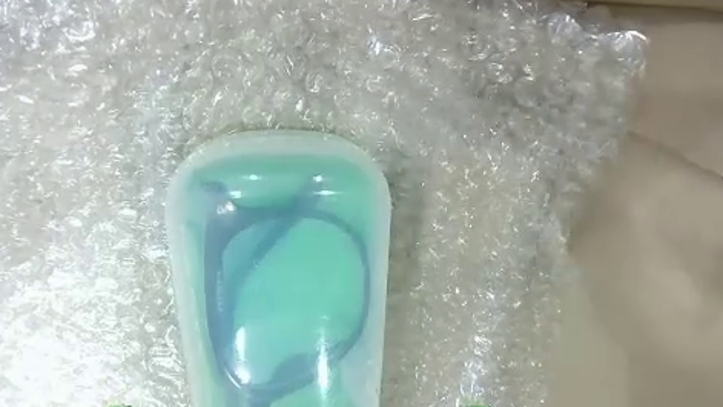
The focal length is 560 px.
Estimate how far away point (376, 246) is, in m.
0.158
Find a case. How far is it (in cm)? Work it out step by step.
Location: (281, 344)
Edges: (184, 344), (381, 354)
Apparent span = sqrt((381 - 184)^2 + (354 - 344)^2) = 197 px
Real span ≈ 6.2 cm
Depth = focal length * real span / apparent span = 560 * 6.2 / 197 = 17.6 cm
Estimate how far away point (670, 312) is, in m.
0.121
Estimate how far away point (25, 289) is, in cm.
17.5
